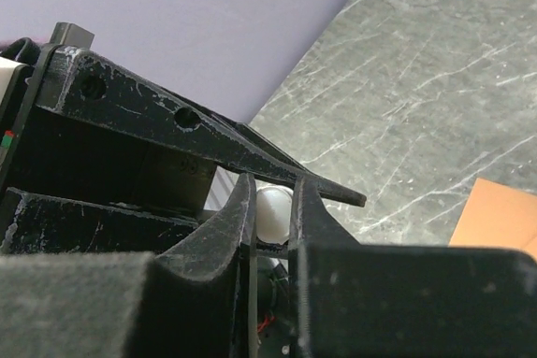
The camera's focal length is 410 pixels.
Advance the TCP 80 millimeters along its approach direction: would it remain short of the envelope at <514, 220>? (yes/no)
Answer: Yes.
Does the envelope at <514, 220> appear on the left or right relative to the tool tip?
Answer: Hmm, right.
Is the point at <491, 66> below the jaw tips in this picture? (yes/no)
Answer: No.
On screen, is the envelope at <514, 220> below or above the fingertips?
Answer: In the image, the envelope at <514, 220> is below the fingertips.
